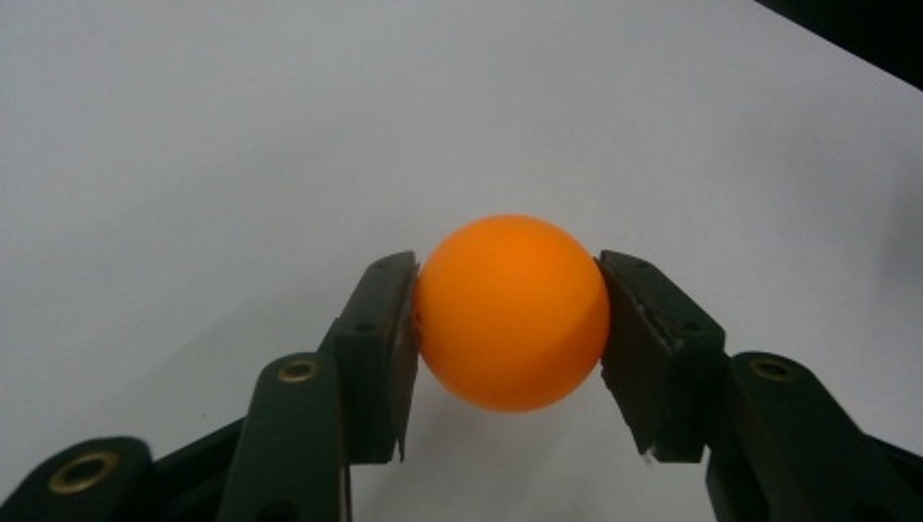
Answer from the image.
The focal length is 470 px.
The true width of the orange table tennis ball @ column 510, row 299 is 3.4 centimetres.
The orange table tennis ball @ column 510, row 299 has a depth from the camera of 7.1 centimetres.
